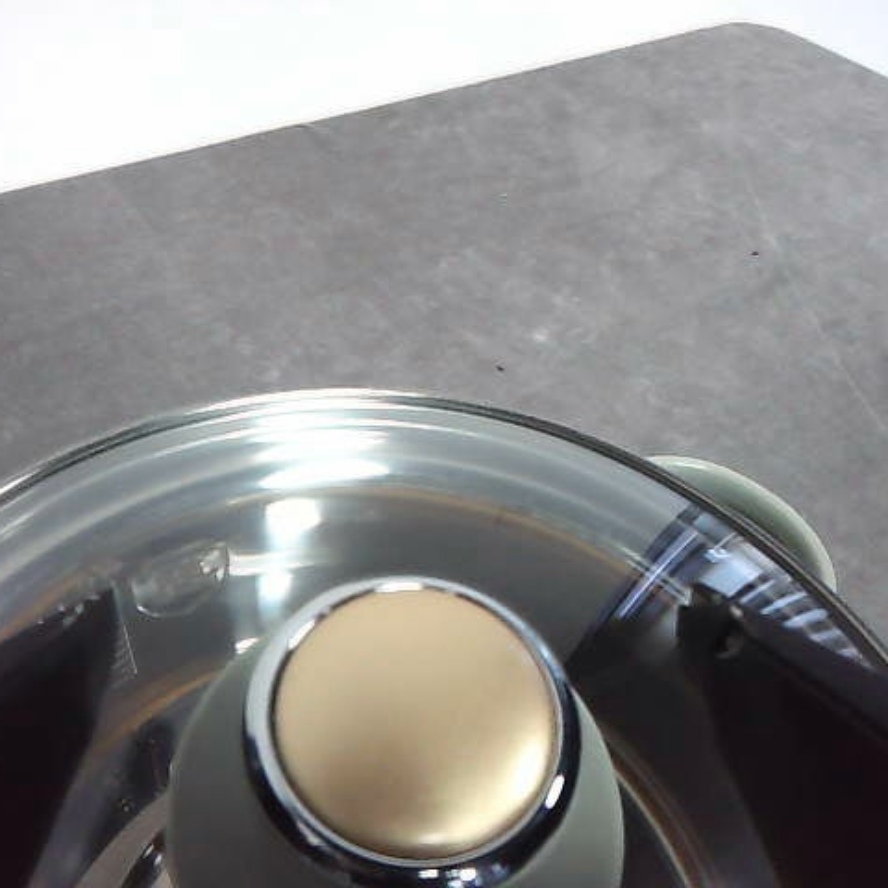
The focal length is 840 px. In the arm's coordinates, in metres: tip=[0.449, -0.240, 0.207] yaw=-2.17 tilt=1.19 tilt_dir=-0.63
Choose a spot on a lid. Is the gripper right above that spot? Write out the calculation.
Lid: pixel (217, 517)
Where the gripper would land: (401, 615)
Error right in the image ≈ -0.042 m
Error up in the image ≈ 0.062 m
Image right, in the arm's axes = (cos(yaw), sin(yaw)) = (cos(-2.17), sin(-2.17)) = (-0.564, -0.826)
Image up, in the arm's axes = (-sin(yaw), cos(yaw)) = (0.826, -0.564)
Move = error right * image right + error up * image up = -0.042 * (-0.564, -0.826) + 0.062 * (0.826, -0.564) = (0.075, 0.000) m
Target = tip + move = (0.449, -0.240) + (0.075, 0.000) = (0.524, -0.240) m
Length of the move = sqrt(0.075^2 + 0.000^2) = 0.075 m
Lined up (within 0.02 m)? 0.075 >= 0.02, so no
